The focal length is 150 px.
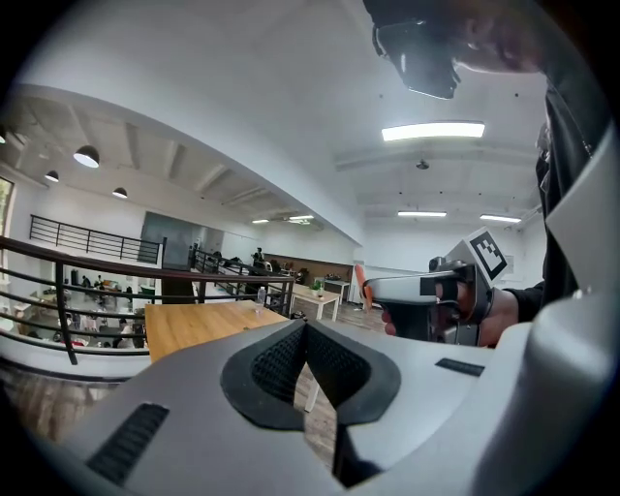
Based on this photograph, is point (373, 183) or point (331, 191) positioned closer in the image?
point (331, 191)

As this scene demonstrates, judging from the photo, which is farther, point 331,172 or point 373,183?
point 373,183

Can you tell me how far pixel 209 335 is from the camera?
2.109 ft

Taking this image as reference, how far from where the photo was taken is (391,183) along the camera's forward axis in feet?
8.93

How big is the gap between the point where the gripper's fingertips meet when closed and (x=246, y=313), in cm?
111.3

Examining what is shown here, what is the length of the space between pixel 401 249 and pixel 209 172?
598.0 centimetres

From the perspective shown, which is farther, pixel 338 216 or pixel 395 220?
pixel 395 220

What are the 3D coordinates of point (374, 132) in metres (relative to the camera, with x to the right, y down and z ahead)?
(1.000, -1.767, 1.730)

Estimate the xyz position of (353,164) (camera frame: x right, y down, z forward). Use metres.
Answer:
(0.852, -1.608, 2.437)

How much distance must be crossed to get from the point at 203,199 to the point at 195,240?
1.64 metres

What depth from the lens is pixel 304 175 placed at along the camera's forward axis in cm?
185.4

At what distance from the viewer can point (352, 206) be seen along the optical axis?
10.949ft

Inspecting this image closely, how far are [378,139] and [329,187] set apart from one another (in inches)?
43.88

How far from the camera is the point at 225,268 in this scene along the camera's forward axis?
10.866 feet

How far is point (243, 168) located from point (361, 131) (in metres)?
1.84

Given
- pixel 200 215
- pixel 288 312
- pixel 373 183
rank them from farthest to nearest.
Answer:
pixel 200 215 > pixel 373 183 > pixel 288 312

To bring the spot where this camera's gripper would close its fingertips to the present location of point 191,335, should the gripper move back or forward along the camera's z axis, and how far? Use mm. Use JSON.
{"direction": "forward", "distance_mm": 472}

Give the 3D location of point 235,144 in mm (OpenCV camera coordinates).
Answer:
(-625, -934, 1057)

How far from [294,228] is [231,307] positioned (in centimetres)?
492.5

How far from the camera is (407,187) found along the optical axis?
8.741ft

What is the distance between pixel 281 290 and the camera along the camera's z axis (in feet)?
6.69

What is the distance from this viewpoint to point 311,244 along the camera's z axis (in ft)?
17.60

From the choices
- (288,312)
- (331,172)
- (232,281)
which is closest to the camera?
(232,281)

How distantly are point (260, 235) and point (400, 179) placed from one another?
19.154ft

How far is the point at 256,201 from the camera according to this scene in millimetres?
4844

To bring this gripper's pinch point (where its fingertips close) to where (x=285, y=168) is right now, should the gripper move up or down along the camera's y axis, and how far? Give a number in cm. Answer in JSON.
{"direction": "up", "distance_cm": 101.2}

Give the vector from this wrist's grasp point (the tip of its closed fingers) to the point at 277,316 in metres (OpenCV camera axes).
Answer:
(-0.239, 0.460, 0.976)
